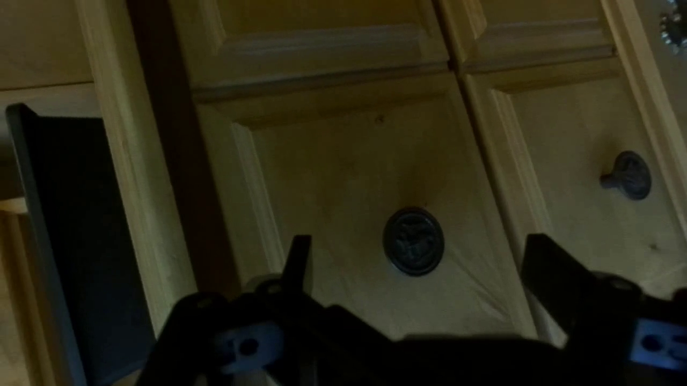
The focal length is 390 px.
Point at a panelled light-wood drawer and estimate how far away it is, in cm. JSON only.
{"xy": [332, 187], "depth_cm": 18.3}
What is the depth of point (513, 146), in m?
0.229
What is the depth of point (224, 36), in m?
0.169
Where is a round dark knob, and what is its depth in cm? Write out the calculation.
Position in the image: (414, 242)
Edge pixels: (390, 217), (437, 265)
Size in pixels = √((437 − 390)² + (265 − 217)²) = 67 px
True size ≈ 2.9 cm
Distance from the camera = focal length × true size ÷ size in pixels = 390 × 2.9 ÷ 67 = 16.9 cm
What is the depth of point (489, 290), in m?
0.211
